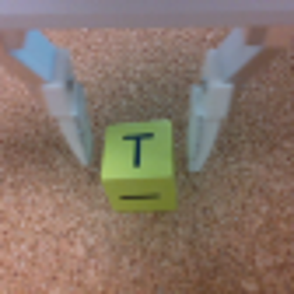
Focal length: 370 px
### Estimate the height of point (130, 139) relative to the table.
Roughly 34 millimetres

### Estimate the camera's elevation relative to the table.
Roughly 177 millimetres

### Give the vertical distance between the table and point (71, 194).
Roughly 0 millimetres

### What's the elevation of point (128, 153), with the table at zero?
Roughly 34 millimetres

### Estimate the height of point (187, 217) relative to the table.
Roughly 0 millimetres

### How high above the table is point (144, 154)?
Roughly 35 millimetres

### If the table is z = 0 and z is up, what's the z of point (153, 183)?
Roughly 29 millimetres

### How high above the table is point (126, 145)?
Roughly 35 millimetres

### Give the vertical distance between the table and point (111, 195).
Roughly 18 millimetres

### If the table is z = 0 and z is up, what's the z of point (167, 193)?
Roughly 18 millimetres

